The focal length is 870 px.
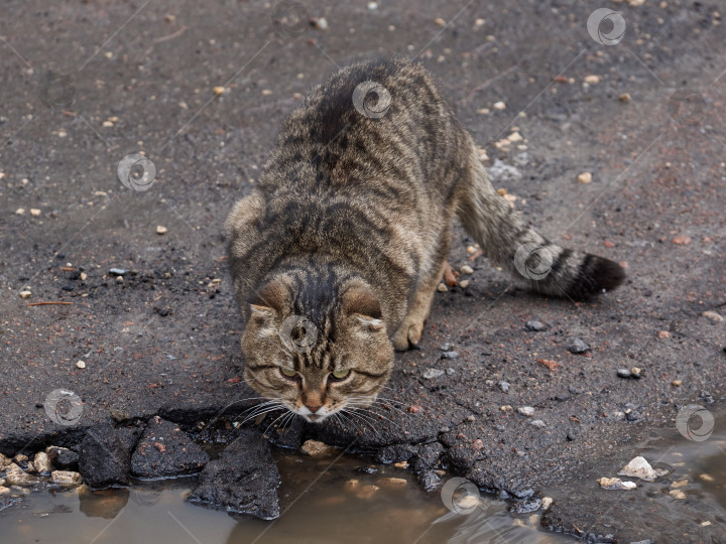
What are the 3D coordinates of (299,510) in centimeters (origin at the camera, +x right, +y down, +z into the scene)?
(-29, 111, 406)

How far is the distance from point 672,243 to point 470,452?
2.45 m

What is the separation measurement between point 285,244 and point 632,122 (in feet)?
12.7

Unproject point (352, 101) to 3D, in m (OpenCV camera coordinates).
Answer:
(-0.06, -0.96, 4.90)

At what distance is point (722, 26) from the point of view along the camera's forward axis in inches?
323

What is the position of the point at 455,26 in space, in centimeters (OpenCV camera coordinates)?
(86, -230, 819)

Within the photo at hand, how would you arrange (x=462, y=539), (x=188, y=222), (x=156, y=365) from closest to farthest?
(x=462, y=539)
(x=156, y=365)
(x=188, y=222)

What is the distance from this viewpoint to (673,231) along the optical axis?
5966mm

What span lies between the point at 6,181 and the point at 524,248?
3.68 meters

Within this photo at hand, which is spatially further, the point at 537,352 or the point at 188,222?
the point at 188,222

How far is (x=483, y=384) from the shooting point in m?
4.72

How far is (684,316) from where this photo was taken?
5.23 metres

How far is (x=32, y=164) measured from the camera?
6434mm

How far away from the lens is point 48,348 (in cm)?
486

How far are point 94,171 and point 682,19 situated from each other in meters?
5.60

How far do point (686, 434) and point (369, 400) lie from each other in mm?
1605

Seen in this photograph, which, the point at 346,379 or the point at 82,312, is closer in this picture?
the point at 346,379

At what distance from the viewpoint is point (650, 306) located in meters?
5.33

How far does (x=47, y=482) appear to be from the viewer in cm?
420

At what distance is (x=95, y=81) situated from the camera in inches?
288

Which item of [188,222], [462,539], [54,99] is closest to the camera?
[462,539]

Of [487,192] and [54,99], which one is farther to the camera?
[54,99]

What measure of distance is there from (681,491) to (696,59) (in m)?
4.98
